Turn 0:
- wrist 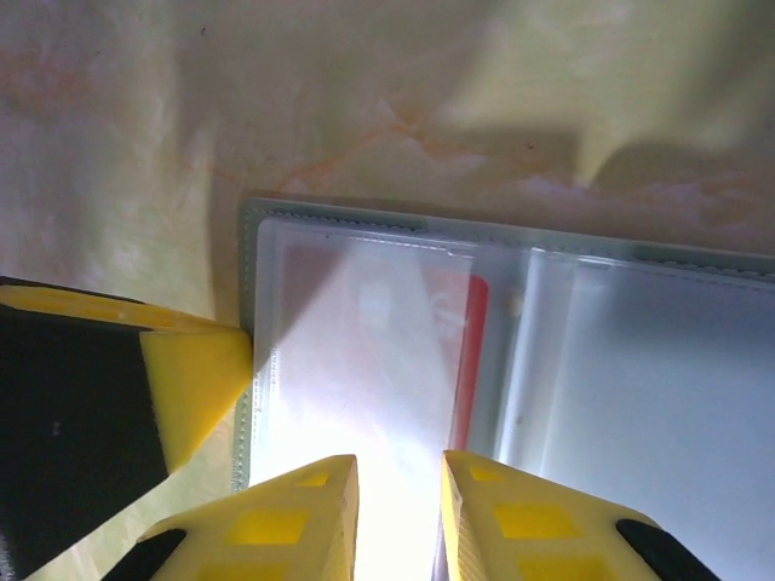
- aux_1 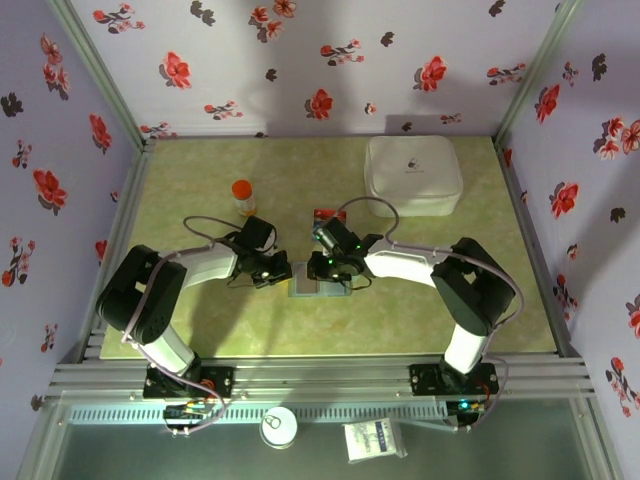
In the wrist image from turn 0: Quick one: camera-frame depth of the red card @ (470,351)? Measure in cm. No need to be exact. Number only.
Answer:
11
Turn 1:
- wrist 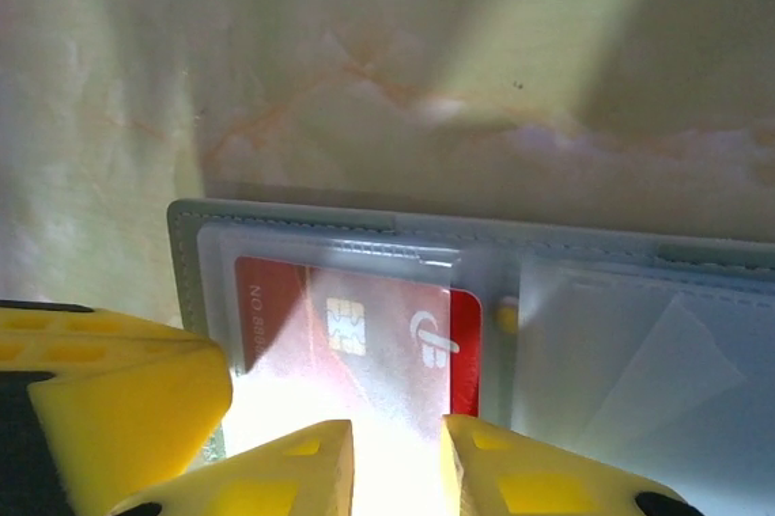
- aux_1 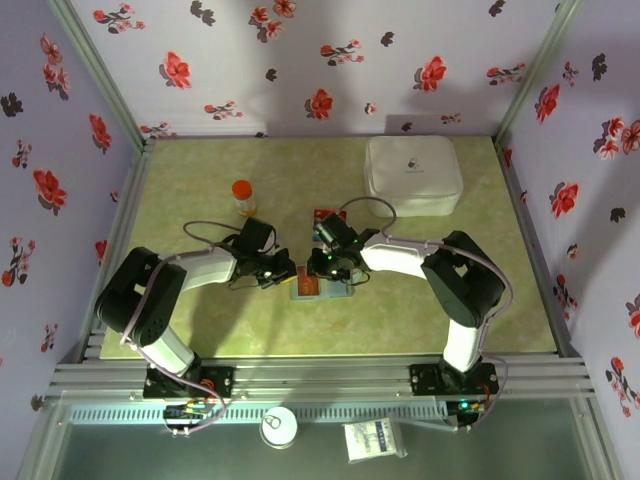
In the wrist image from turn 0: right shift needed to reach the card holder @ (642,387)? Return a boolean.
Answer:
true
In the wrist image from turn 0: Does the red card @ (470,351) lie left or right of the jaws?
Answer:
right
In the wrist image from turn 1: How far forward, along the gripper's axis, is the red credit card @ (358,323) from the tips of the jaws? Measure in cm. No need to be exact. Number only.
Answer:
2
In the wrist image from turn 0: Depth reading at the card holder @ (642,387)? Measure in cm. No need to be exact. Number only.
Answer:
9
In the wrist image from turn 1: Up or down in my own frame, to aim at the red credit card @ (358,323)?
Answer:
up
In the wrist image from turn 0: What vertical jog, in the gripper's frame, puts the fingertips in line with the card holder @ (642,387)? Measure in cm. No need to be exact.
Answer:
up 2
